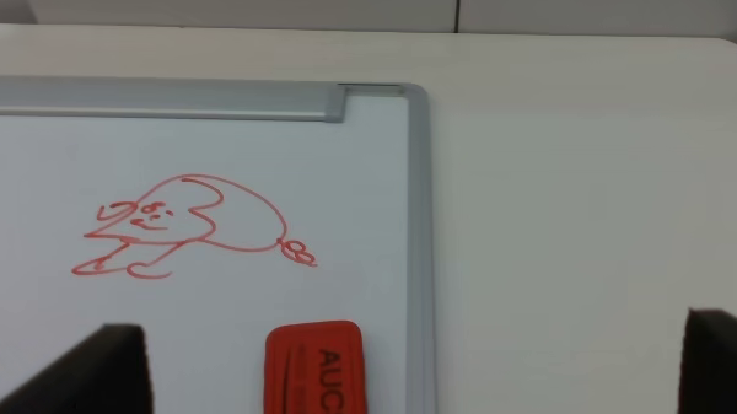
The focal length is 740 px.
<question>To aim at the eraser at [313, 370], where should the TCP go, across and up or down (inches)? Return JSON. Use signs: + is left and down.</question>
<answer>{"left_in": 1.8, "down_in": 7.5}</answer>
<question>From the wrist camera, does the whiteboard at [331, 179] show up left or right of the gripper? Return JSON.</question>
<answer>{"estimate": "left"}</answer>
<question>What is the depth gap between the gripper fingertips and the eraser at [313, 370], along the approach direction only (inches)? Return JSON.</question>
<answer>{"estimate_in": 9.5}</answer>
